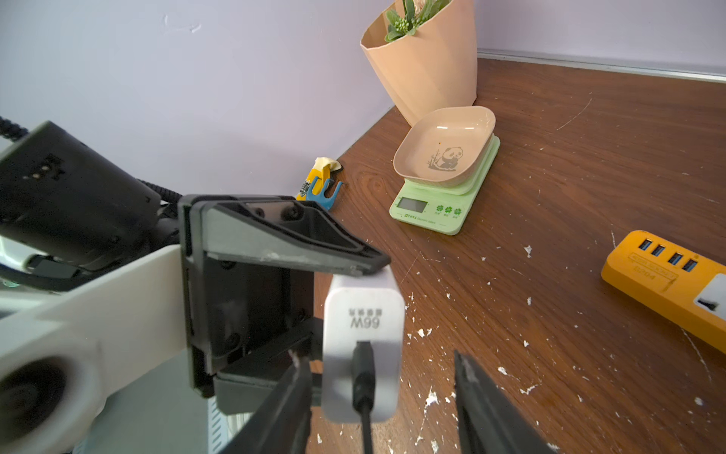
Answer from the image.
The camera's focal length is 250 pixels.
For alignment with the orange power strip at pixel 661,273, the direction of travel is right.
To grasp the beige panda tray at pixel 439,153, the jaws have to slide right.
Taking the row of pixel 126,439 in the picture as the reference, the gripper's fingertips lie above it.
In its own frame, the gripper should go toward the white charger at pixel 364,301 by 0.4 centimeters left and 2.7 centimeters up.
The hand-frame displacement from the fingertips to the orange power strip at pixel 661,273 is 25.1 centimeters right, 4.5 centimeters down and 12.4 centimeters forward.
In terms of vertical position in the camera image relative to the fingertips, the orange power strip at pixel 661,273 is further up.
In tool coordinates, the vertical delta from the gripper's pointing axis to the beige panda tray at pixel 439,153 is 0.2 centimeters up.
